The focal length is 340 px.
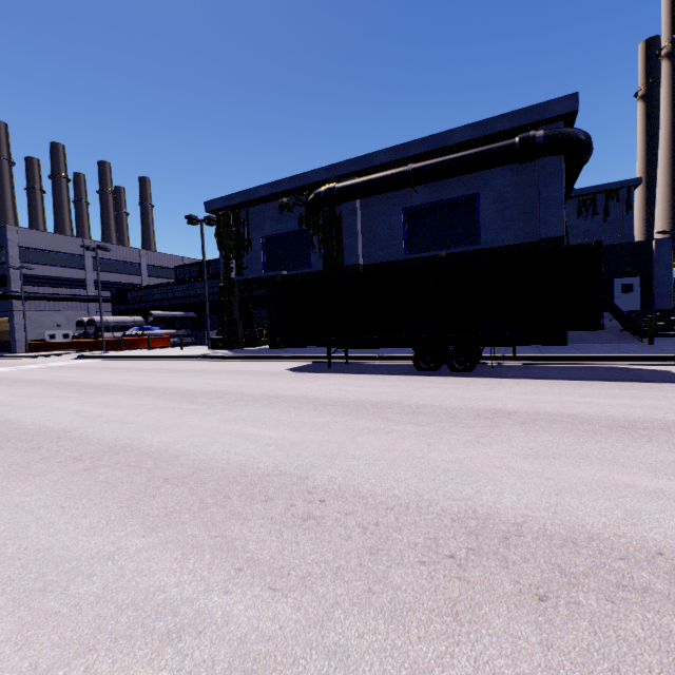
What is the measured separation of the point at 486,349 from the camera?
50.0 ft

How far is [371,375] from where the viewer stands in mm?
10906

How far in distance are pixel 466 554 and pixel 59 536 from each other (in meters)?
3.36

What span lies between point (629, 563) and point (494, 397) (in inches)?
203

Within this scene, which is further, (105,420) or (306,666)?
(105,420)

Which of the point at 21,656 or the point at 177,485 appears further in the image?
the point at 177,485

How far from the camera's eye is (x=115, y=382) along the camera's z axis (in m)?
12.3

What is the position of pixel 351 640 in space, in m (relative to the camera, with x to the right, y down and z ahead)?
(0.08, 1.64, 1.82)

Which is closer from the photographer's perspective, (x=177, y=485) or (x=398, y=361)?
(x=177, y=485)

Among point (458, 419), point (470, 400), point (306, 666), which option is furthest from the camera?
point (470, 400)

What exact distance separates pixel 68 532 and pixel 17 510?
0.92 m

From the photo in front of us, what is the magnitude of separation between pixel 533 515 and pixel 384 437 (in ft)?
7.72

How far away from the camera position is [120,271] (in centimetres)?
5116

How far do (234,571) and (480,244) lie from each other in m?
17.9

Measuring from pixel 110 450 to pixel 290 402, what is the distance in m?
3.52

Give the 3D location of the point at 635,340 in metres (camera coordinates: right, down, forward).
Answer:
(13.66, 0.12, 15.47)

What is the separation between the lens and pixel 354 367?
1322 centimetres

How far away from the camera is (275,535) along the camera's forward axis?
9.11 feet

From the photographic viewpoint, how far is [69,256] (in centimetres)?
4522

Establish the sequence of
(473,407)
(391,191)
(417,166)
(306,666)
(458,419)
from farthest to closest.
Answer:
(391,191) > (417,166) > (473,407) > (458,419) > (306,666)

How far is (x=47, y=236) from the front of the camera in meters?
43.1

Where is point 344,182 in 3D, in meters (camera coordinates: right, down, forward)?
(0.38, -8.52, 18.61)

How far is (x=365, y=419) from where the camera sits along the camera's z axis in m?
6.02
